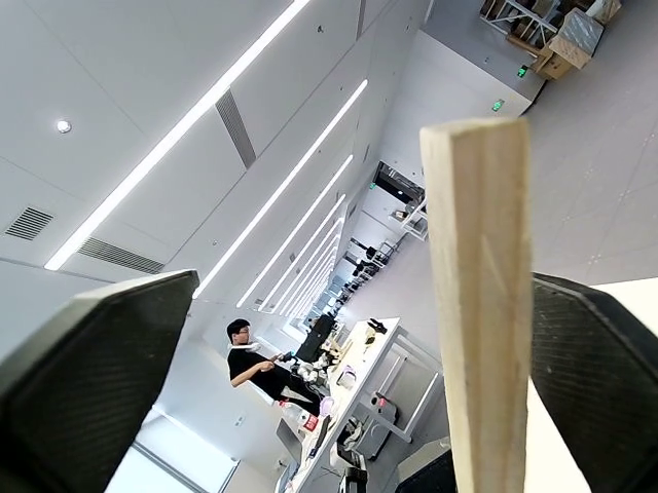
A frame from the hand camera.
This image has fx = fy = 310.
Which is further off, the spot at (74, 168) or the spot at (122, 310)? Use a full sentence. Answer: Ranking the spot at (74, 168) and the spot at (122, 310) by depth, the farther comes out as the spot at (74, 168).
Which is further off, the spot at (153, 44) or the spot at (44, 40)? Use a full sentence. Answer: Ranking the spot at (153, 44) and the spot at (44, 40) by depth, the farther comes out as the spot at (153, 44).
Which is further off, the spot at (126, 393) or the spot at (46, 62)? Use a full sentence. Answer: Ranking the spot at (126, 393) and the spot at (46, 62) by depth, the farther comes out as the spot at (46, 62).
